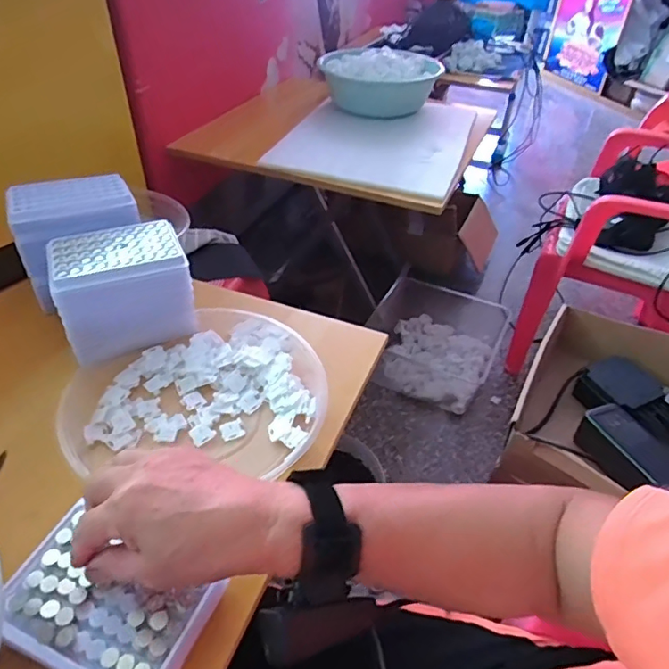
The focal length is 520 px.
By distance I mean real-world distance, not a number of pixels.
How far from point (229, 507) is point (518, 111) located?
7.349 ft

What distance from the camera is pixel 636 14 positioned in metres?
2.263

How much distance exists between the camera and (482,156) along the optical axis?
7.189 ft

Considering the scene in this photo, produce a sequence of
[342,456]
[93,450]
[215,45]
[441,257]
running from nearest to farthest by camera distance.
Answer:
[93,450] → [342,456] → [215,45] → [441,257]

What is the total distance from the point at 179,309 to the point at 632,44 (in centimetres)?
259.2

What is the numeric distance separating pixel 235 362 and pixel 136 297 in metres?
0.127

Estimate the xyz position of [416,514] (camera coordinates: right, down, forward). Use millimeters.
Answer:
(56, 123, 355)

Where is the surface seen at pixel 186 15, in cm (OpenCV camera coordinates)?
(-31.8, -68.6, 112.0)

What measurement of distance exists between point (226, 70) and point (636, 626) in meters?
1.403

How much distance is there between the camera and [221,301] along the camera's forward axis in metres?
0.682

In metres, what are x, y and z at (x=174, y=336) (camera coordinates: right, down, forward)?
(-0.185, 0.003, 0.600)

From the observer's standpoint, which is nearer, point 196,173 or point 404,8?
point 196,173

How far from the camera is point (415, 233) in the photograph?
5.166ft

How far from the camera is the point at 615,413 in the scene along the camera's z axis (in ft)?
2.169

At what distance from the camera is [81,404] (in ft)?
1.688

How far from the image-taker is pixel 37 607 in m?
0.363

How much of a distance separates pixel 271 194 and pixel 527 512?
5.274ft

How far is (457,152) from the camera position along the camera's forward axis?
1.184 m

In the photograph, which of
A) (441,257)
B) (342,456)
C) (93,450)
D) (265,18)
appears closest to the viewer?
(93,450)

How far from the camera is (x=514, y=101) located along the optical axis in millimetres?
2113

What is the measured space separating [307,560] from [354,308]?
3.732 feet

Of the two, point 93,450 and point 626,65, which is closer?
point 93,450

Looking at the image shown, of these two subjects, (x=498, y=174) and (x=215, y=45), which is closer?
(x=215, y=45)
